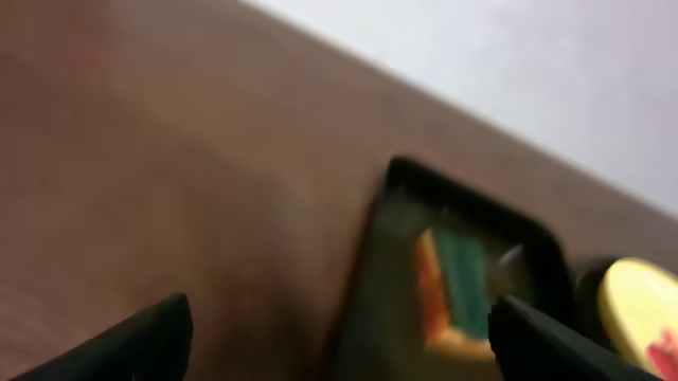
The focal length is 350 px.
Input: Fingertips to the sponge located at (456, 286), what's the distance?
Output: about 18.5 cm
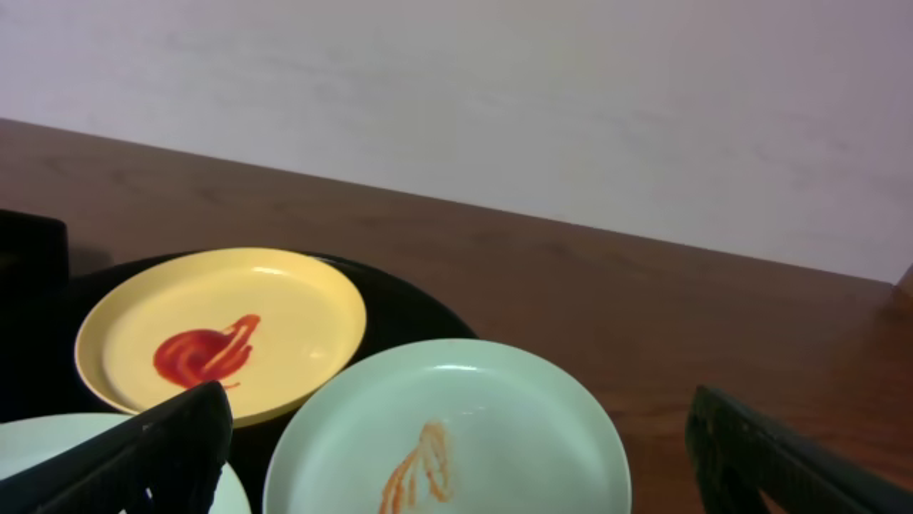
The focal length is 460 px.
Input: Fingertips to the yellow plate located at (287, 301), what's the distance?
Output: about 30.2 cm
